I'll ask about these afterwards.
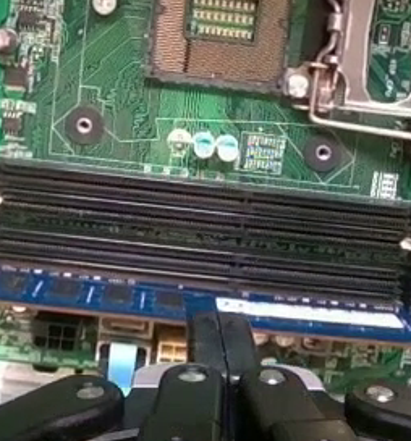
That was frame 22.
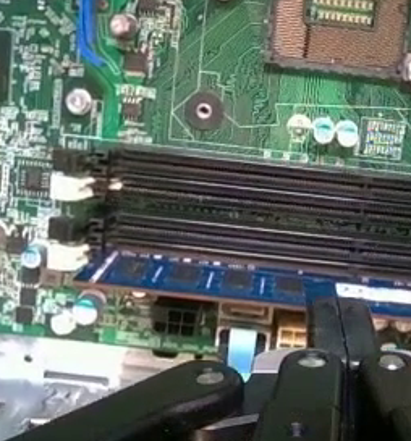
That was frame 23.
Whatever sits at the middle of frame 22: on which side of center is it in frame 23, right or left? Right.
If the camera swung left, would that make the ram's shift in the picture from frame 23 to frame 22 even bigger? No.
